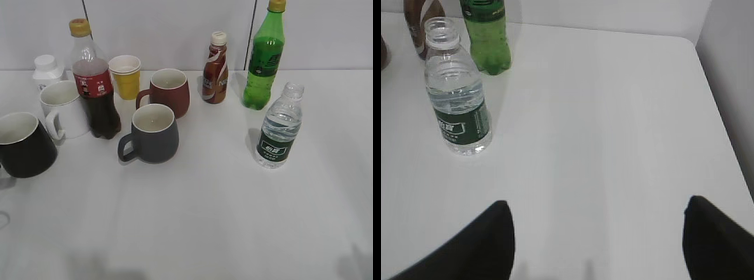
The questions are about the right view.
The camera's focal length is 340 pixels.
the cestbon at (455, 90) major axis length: 16.0 cm
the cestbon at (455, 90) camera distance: 35.9 cm
